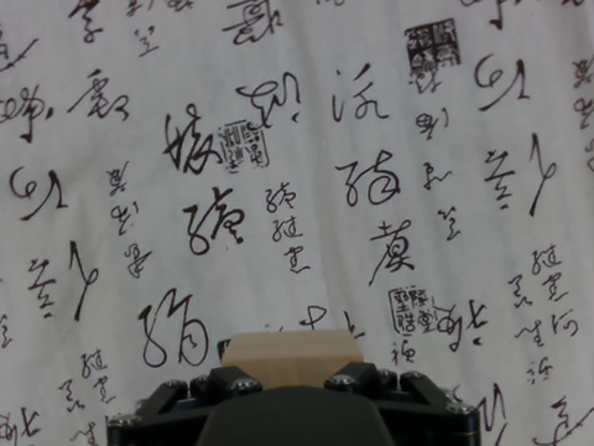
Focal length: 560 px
1. distance from camera to the point at (86, 52)? Roughly is fine. Answer in a sentence.
Its depth is about 35 cm.
2. If I'm looking through this camera, how far away is the point at (147, 115)? Roughly is fine. Tell me briefly.
Estimated at 35 cm.
3. The point at (178, 86) is how far from the camera? Roughly is fine. Tell me briefly.
Close to 35 cm.
4. the depth at the point at (246, 100)? Roughly is fine. Tell me briefly.
35 cm, roughly.
